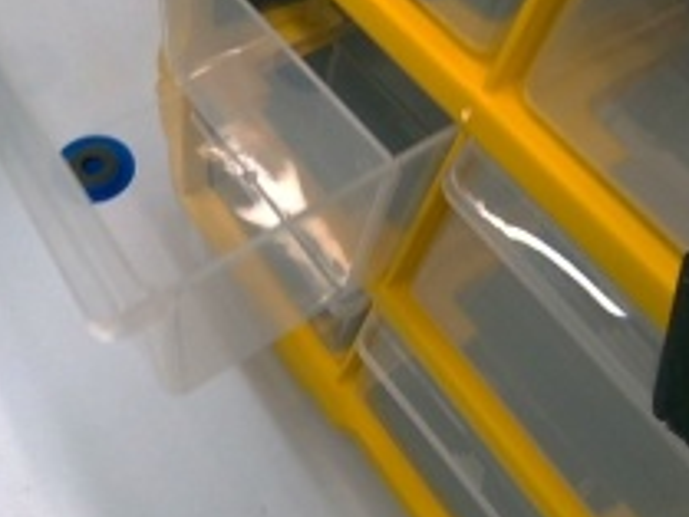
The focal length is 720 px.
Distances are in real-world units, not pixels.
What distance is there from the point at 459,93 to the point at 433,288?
0.08 meters

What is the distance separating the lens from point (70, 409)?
0.32 m

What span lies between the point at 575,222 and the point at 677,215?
19mm

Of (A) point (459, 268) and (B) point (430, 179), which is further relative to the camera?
(A) point (459, 268)

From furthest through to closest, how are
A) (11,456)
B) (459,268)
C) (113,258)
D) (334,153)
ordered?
(11,456)
(459,268)
(334,153)
(113,258)

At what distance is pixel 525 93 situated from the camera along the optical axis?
0.540 ft

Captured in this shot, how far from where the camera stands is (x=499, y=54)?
0.535 feet

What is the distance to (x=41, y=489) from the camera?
12.01 inches

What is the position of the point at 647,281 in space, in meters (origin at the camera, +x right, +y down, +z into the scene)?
(0.059, 0.004, 0.154)

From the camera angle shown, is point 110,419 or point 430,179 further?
point 110,419

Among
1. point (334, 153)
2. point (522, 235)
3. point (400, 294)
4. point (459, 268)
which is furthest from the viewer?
point (400, 294)

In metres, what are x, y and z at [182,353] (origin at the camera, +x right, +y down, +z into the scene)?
(-0.043, 0.025, 0.186)

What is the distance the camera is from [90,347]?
0.34 metres

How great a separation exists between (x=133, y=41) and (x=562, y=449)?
19.2 centimetres

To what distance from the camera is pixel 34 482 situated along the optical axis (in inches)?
12.04

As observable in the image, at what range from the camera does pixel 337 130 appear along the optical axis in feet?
0.63

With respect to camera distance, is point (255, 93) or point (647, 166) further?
point (255, 93)

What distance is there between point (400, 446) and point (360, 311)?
0.08 m

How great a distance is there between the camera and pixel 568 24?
150 mm

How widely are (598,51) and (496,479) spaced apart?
147 millimetres

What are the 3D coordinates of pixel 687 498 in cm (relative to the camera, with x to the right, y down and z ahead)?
(8.1, 5.7, 19.0)

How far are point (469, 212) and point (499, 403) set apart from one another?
8.1 cm

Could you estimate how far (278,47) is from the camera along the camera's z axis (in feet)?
0.63
